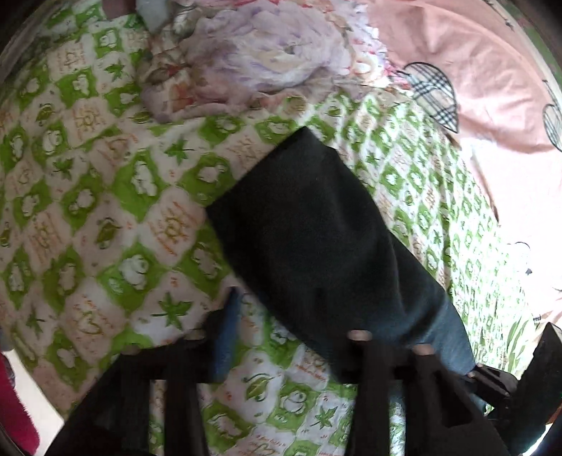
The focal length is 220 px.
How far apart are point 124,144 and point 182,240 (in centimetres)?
8.7

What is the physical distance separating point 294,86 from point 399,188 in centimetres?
19.1

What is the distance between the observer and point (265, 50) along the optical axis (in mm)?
172

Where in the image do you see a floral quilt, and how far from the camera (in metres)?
(252, 60), 0.172 metres

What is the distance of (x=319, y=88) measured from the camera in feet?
0.797

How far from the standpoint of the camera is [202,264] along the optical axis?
0.480 feet

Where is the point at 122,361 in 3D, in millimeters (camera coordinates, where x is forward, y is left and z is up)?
(56, 59, -50)

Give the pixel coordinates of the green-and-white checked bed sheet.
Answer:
(84, 217)

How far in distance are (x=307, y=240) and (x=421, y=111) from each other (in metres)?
0.430

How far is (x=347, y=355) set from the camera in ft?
0.233

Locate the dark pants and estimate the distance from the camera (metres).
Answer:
(317,243), 0.157 metres

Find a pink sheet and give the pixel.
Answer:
[497, 85]

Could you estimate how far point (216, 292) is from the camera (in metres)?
0.145

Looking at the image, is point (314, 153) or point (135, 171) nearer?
point (135, 171)

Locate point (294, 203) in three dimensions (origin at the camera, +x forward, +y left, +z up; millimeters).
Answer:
(159, -10, 18)

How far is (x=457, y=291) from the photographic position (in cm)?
27.5

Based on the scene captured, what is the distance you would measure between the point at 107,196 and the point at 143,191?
0.093 ft

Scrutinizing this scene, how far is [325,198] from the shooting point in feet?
0.543

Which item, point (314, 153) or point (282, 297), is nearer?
point (282, 297)

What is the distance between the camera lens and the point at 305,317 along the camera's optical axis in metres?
0.148
